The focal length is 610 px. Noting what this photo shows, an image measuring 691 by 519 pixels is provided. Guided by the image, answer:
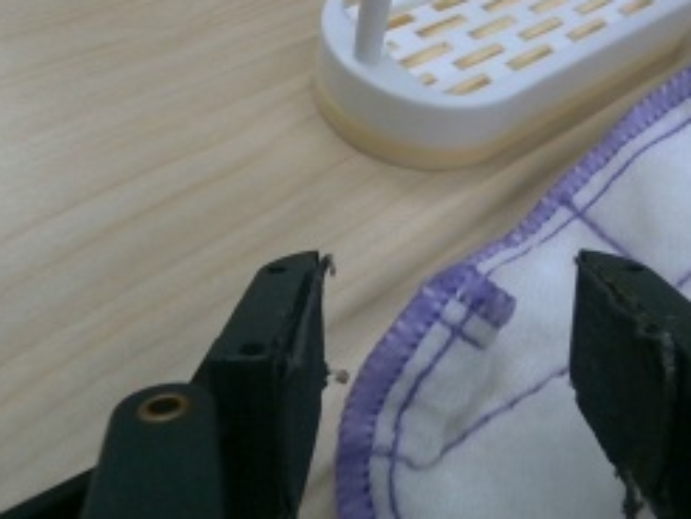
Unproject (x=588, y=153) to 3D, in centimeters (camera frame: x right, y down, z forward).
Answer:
(7.4, -3.2, 17.9)

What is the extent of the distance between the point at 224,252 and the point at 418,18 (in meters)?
0.106

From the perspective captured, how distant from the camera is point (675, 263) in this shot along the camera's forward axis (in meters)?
0.161

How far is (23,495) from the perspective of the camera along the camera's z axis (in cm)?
12.0

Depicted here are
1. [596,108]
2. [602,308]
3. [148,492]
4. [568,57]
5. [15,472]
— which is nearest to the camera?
[148,492]

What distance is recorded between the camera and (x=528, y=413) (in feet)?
0.383

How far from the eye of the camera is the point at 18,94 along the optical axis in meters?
0.181

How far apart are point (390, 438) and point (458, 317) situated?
0.104 feet

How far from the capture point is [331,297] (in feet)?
0.492

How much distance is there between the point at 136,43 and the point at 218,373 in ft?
0.521

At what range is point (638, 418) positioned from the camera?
0.242 feet

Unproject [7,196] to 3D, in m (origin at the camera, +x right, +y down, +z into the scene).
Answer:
(-0.084, -0.016, 0.160)

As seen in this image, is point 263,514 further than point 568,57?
No

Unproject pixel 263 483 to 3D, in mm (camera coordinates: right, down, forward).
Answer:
(-9, 26, 73)

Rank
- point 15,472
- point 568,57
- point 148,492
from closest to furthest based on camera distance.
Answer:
point 148,492, point 15,472, point 568,57

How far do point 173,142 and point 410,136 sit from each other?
6.6 cm

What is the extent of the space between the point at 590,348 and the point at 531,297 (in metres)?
0.059

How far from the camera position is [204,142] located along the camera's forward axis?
0.176 metres

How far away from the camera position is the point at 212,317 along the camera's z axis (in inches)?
5.69

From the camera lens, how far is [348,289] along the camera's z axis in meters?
0.152

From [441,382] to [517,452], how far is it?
0.78 inches

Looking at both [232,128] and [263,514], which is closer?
[263,514]

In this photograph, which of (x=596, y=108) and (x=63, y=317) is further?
(x=596, y=108)
